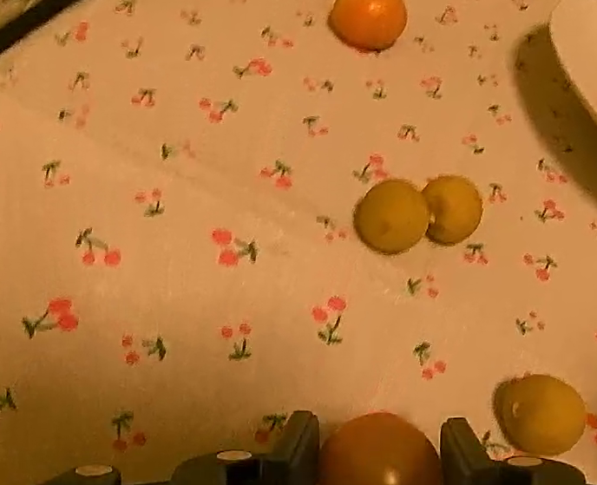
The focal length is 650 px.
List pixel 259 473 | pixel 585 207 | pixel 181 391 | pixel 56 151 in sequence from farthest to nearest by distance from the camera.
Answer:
pixel 585 207
pixel 56 151
pixel 181 391
pixel 259 473

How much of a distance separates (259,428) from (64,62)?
16.8cm

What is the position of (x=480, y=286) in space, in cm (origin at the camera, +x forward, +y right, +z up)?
(22.5, 6.5, -1.6)

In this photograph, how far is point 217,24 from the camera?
0.933 feet

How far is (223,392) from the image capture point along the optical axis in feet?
0.585

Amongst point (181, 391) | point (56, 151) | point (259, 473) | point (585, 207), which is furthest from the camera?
point (585, 207)

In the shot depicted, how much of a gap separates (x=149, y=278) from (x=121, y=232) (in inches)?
0.78

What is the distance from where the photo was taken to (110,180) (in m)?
0.215

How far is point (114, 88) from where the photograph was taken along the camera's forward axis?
244 millimetres

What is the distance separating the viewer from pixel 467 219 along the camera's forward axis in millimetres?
224

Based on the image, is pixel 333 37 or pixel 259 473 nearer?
pixel 259 473

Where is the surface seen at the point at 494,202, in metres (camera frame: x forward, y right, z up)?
(0.255, 0.079, 0.017)

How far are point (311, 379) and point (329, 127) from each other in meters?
0.112

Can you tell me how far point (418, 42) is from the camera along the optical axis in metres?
0.316

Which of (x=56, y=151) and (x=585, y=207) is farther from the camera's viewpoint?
(x=585, y=207)

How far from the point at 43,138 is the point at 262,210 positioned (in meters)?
0.085

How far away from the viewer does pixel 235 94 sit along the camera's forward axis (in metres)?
0.258

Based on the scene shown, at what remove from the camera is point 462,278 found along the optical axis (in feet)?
0.740

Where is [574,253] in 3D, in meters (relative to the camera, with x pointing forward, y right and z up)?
(0.248, 0.113, -0.004)

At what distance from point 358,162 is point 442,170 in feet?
0.119

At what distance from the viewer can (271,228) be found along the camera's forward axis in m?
0.218

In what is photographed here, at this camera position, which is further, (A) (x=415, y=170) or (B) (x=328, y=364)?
(A) (x=415, y=170)

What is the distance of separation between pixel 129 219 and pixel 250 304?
4.9cm
